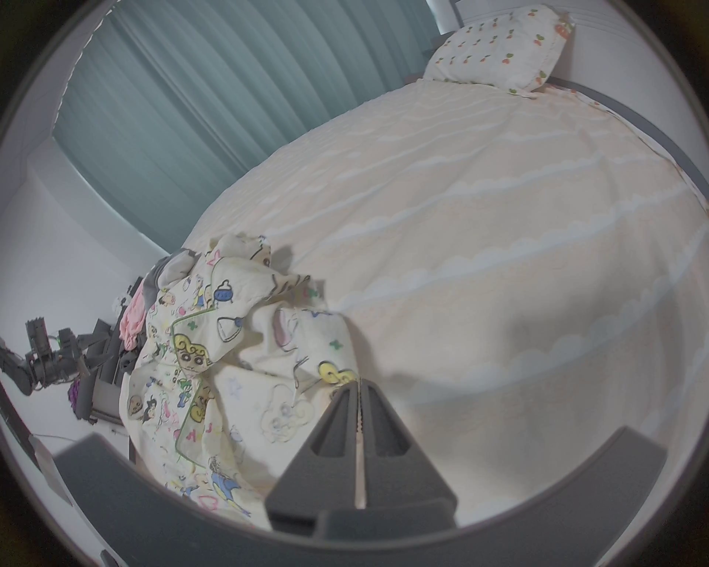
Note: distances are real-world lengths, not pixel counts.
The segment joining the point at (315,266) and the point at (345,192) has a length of 0.125m.
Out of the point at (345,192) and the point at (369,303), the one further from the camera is the point at (345,192).
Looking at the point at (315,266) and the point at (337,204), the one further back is the point at (337,204).
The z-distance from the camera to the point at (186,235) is 1.684m.
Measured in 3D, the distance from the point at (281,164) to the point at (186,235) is 1.939m.
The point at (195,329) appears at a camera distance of 0.126m.
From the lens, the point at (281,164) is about 0.612m away.
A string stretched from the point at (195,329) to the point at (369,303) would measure 0.144m.
